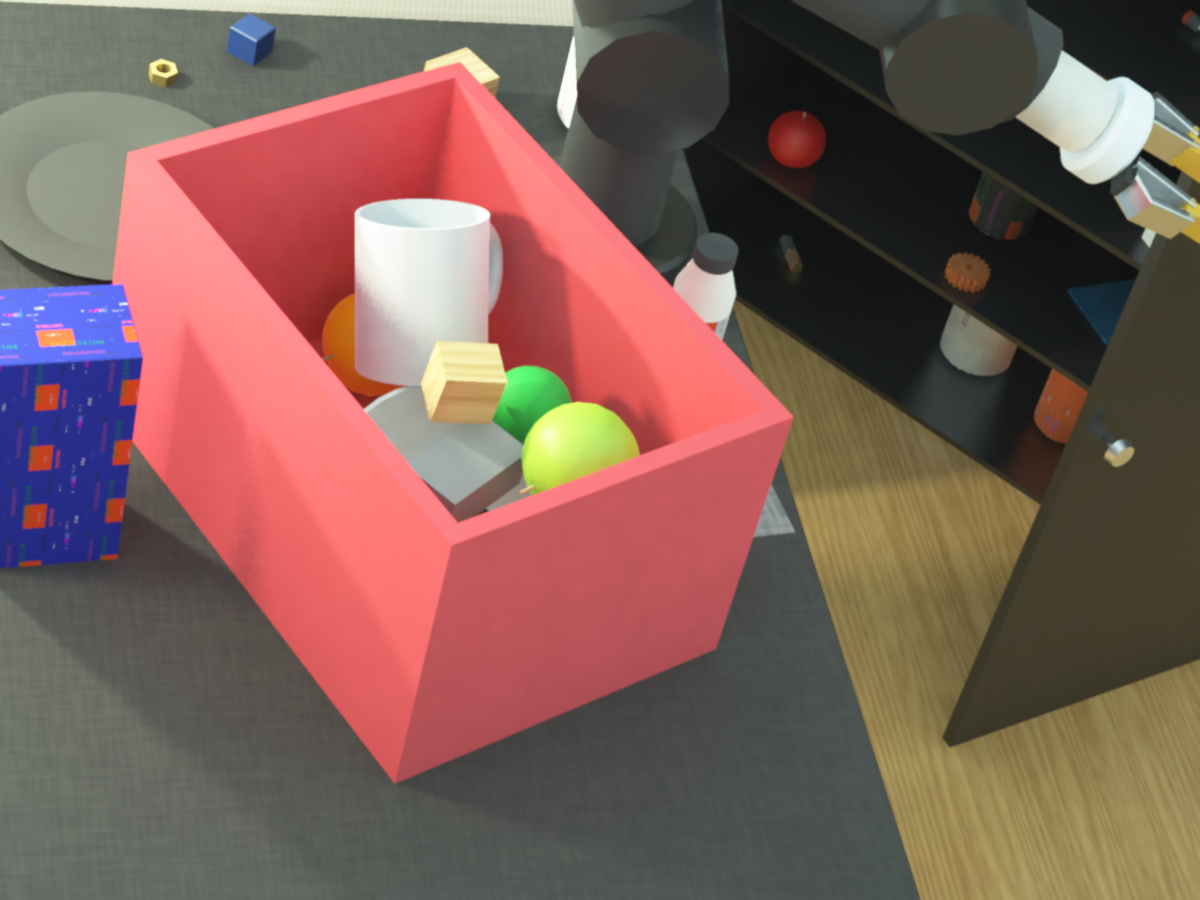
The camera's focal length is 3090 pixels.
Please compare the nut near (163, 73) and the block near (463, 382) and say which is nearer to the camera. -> block
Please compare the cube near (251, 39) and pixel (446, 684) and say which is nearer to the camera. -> pixel (446, 684)
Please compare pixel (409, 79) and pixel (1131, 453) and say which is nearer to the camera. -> pixel (409, 79)
